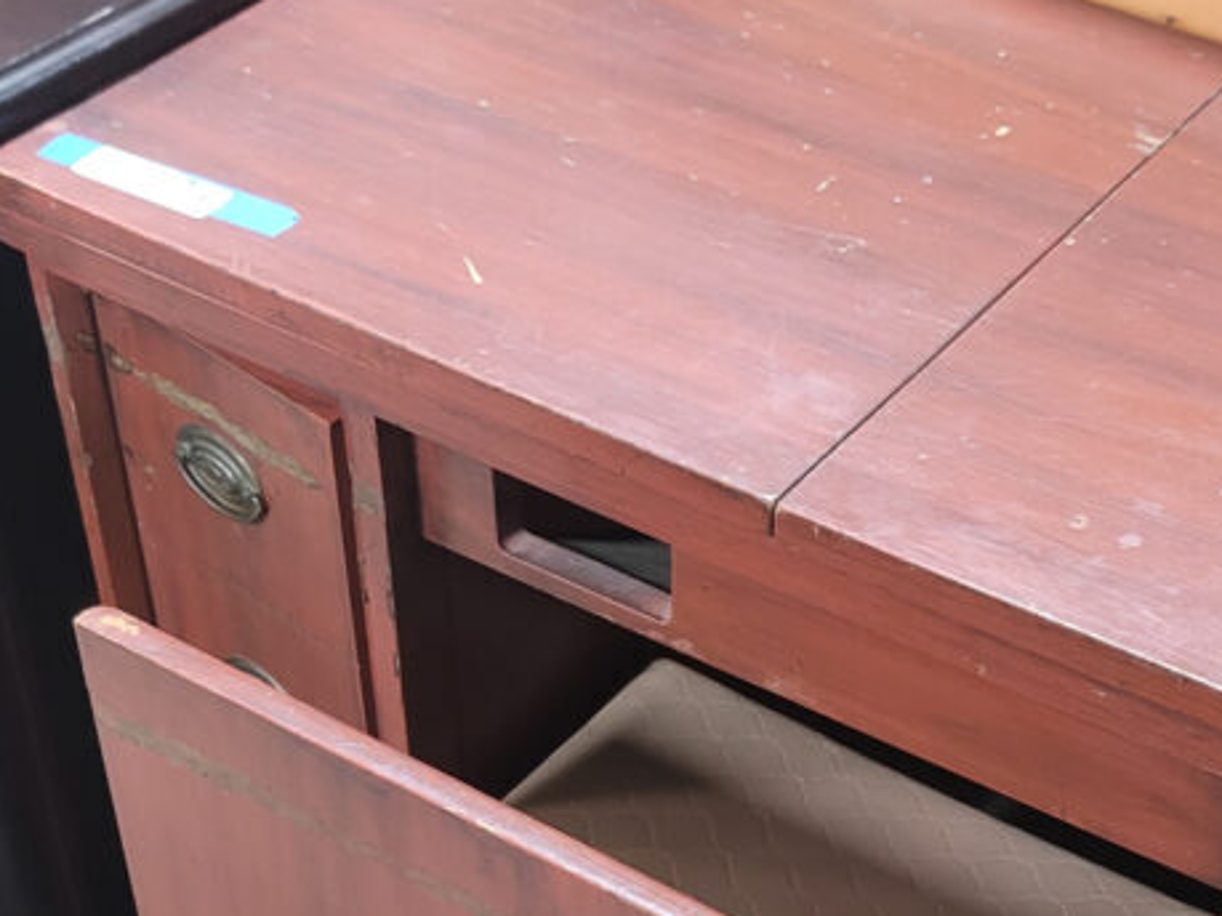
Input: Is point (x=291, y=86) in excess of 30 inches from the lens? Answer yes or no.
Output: yes
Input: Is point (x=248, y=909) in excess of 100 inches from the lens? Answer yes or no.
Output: no
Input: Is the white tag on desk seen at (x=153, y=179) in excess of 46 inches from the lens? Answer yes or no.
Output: yes
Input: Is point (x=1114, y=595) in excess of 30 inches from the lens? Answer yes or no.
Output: yes
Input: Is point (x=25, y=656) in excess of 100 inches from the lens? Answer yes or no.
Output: no
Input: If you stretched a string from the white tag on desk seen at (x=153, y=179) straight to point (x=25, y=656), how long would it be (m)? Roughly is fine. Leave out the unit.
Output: 0.36
